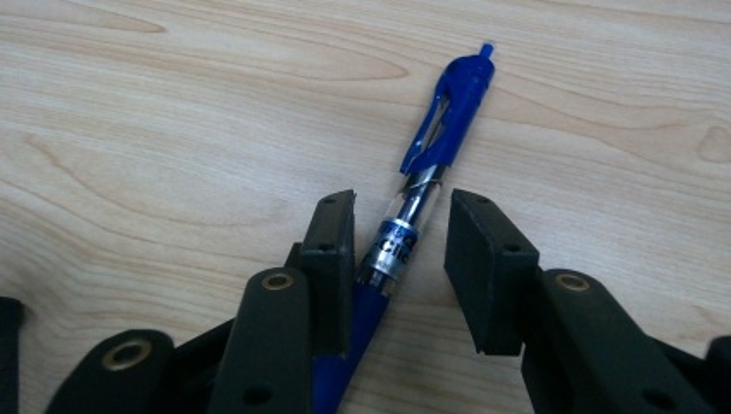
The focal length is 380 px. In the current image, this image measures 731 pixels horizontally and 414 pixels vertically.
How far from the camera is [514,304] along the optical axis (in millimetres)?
72

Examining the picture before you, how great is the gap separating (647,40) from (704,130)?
0.04 m

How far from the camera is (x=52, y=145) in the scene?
12.9 cm

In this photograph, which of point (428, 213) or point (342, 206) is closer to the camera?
point (342, 206)

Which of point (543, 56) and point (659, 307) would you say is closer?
point (659, 307)

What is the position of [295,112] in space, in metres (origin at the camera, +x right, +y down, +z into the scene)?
(-0.024, -0.033, 0.132)

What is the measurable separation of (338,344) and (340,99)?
0.09 m

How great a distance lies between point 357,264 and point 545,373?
5.1 cm

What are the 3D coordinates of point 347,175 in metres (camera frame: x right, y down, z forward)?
(-0.006, -0.010, 0.122)

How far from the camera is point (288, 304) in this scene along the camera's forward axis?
61 mm

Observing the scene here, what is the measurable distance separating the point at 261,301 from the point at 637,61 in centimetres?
15.4

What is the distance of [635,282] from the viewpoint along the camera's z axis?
0.11m

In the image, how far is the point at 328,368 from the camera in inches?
3.21

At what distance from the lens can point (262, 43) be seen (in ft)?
0.47

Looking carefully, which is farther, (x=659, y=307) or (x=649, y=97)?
(x=649, y=97)

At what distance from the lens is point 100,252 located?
11.5cm

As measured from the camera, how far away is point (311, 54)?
0.463 feet

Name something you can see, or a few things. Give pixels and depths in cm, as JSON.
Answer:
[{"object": "blue retractable pen", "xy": [421, 185], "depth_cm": 9.6}]
